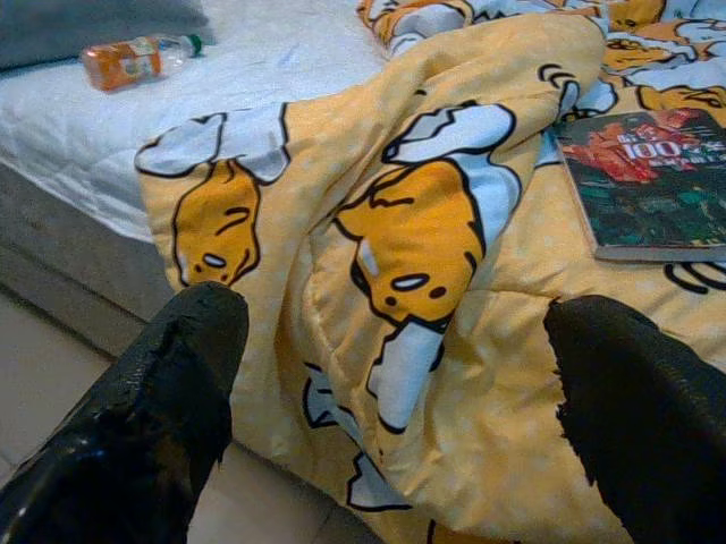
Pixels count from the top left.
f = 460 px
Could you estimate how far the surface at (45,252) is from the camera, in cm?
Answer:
approximately 81.2 centimetres
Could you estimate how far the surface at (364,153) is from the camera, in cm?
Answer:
approximately 36.8 centimetres
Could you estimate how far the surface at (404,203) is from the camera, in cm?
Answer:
approximately 33.4 centimetres
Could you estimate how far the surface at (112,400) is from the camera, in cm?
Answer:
approximately 6.0 centimetres
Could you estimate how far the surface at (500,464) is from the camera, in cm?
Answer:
approximately 29.1 centimetres
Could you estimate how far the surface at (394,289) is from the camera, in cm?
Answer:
approximately 31.7 centimetres
